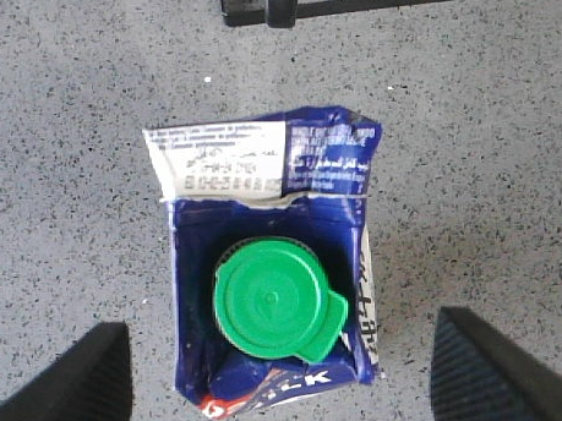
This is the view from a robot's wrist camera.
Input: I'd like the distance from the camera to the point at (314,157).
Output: 0.173 m.
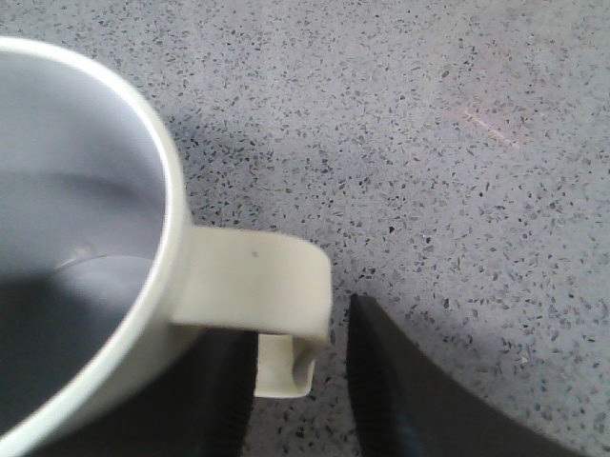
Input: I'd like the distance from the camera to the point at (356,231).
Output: 0.186 m.
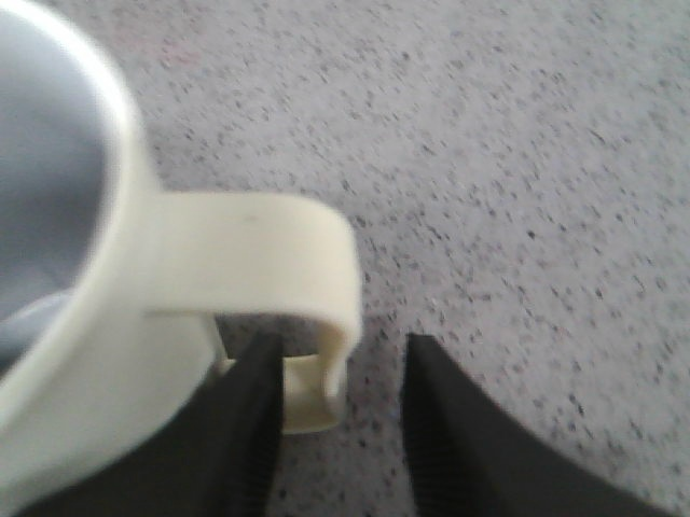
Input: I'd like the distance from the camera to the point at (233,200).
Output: 0.075 m.
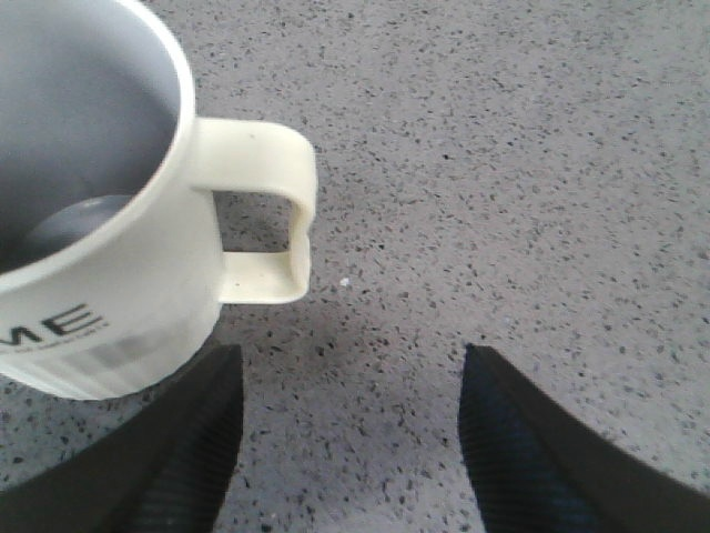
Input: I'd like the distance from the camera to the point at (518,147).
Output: 0.239 m.
